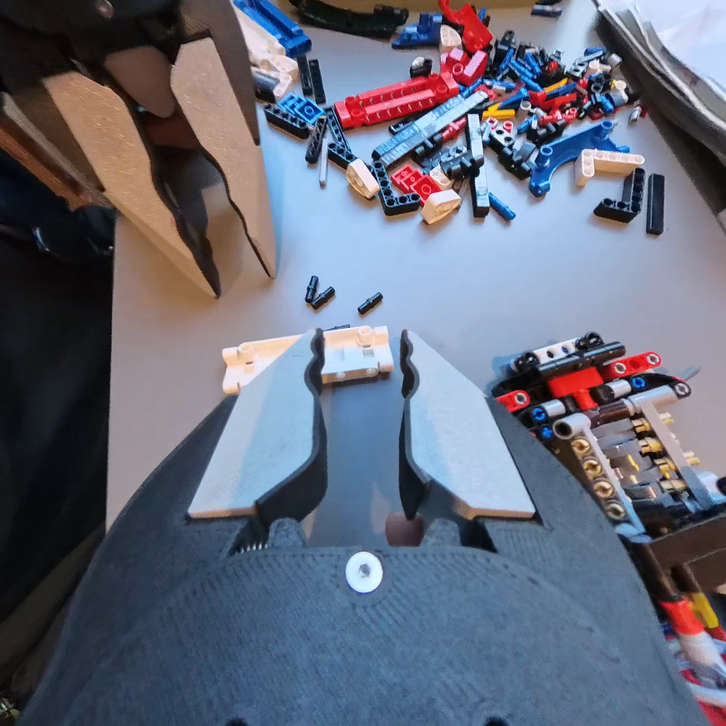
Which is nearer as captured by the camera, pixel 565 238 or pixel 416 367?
pixel 416 367

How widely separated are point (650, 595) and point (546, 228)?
0.188 m

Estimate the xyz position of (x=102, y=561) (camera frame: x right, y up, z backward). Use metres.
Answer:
(-0.046, -0.035, -0.054)

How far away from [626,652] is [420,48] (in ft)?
1.199

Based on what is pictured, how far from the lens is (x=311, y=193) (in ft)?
0.676

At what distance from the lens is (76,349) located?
0.188 meters

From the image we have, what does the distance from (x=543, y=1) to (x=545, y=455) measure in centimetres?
39.2

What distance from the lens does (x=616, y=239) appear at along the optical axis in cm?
18.9

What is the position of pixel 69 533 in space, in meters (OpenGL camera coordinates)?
(-0.187, -0.108, -0.194)

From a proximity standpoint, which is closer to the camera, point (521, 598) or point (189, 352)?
point (521, 598)

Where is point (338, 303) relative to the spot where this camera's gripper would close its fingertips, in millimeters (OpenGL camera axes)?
(-14, 21, -27)

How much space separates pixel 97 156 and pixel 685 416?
1.003ft

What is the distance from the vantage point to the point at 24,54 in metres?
0.118

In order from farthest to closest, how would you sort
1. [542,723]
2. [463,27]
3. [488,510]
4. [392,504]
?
[463,27] → [392,504] → [488,510] → [542,723]

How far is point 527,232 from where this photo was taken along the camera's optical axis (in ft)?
0.631

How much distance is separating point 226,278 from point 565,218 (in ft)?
0.712

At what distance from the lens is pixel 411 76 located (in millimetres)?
226

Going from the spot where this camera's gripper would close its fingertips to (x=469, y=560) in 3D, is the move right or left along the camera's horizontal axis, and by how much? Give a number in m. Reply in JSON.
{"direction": "right", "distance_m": 0.018}

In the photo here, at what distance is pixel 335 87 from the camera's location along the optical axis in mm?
238

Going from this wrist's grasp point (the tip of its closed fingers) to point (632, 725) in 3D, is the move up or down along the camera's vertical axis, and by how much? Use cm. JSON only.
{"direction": "down", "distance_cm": 5.7}

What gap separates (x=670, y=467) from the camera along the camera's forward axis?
117 millimetres

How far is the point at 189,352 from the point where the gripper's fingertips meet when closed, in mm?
100

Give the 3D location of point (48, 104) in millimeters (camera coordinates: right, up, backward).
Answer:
(-129, 106, -125)

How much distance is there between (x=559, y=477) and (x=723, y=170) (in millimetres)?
282

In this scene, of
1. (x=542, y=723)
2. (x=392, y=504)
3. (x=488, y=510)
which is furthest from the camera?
(x=392, y=504)

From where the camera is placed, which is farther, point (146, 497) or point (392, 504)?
point (392, 504)

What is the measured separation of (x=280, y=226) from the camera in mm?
198
